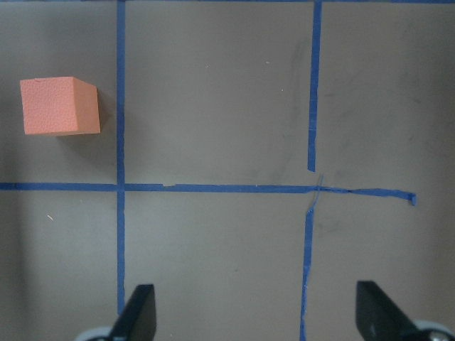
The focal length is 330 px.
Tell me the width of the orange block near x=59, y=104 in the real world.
8 centimetres
